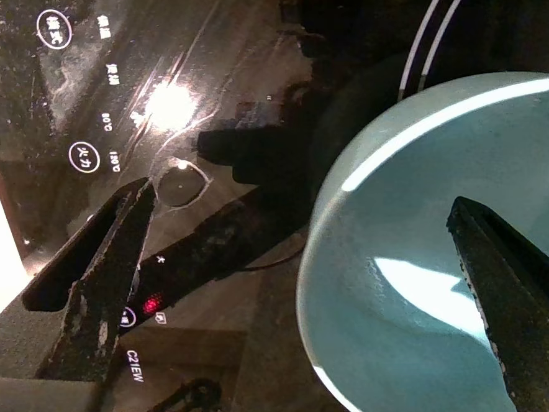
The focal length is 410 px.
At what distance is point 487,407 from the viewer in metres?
0.138

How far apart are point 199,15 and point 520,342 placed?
0.124m

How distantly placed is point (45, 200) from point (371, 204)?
0.430ft

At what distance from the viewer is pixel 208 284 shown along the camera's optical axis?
6.87 inches

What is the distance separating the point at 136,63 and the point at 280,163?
60mm

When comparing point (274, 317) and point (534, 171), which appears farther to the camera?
point (274, 317)

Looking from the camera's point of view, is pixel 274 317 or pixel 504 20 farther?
pixel 274 317

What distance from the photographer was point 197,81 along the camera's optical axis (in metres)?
0.138

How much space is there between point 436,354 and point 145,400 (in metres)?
0.152

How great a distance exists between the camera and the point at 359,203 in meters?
0.147

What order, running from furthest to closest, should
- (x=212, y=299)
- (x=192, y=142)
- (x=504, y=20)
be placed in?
1. (x=212, y=299)
2. (x=192, y=142)
3. (x=504, y=20)

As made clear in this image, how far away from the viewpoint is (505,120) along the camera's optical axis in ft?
0.429

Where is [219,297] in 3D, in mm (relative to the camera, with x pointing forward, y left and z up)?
(177, 24, -41)

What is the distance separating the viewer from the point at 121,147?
0.151 meters

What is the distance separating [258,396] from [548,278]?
15.8 centimetres

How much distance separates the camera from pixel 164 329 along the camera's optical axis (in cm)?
18.9

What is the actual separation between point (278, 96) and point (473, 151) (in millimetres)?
68

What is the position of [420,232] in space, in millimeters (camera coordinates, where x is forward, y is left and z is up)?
(151, -55, -10)

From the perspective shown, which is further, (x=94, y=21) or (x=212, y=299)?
(x=212, y=299)

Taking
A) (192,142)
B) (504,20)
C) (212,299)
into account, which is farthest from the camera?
(212,299)

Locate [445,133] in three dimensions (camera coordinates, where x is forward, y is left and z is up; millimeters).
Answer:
(135, -56, 24)

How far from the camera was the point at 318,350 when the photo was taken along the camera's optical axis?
0.379 ft

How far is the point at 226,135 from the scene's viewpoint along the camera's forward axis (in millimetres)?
145
